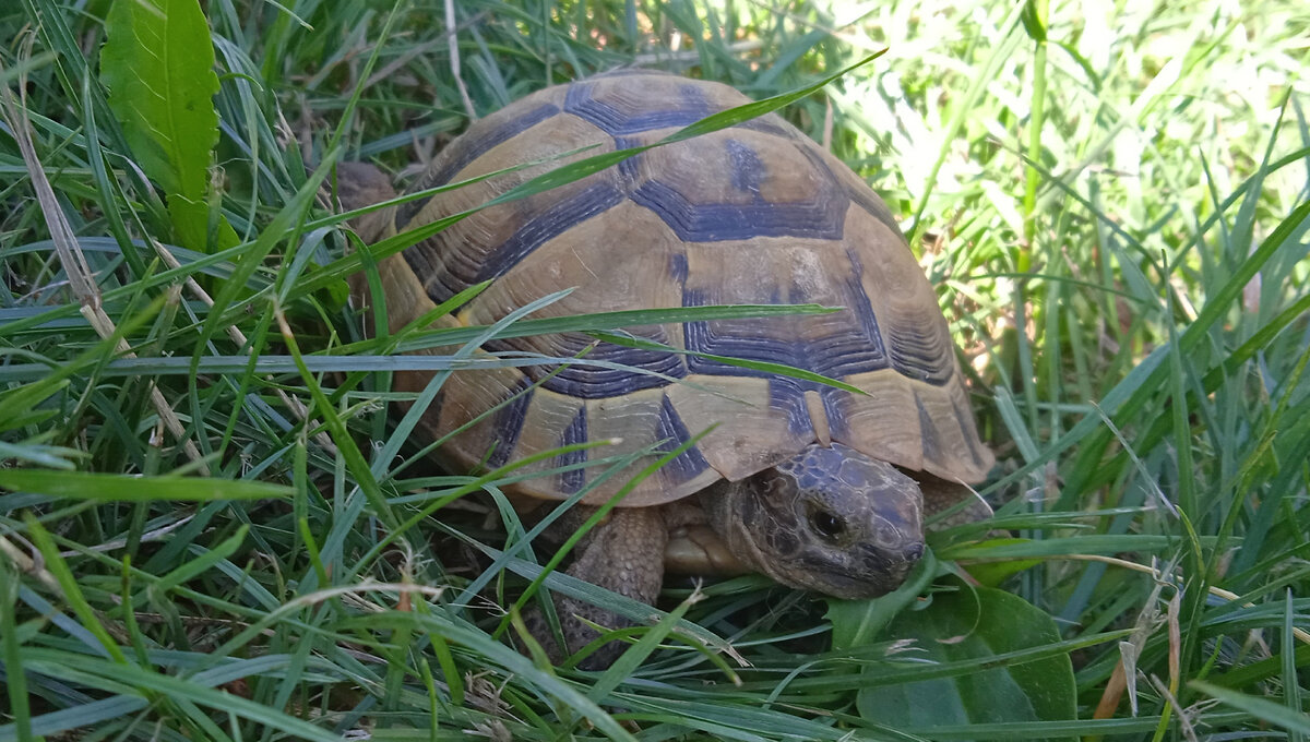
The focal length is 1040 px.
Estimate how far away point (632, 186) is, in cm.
25.1
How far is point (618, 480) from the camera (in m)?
0.22
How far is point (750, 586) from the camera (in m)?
0.24
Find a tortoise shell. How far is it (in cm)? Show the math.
Pixel: (677, 261)
Edges: (389, 218), (961, 375)
Apparent size = sqrt((961 - 389)^2 + (375 - 218)^2) = 593 px
Physical size ≈ 14.0 cm
Distance = focal length * physical size / apparent size = 1040 * 14.0 / 593 = 24.6 cm
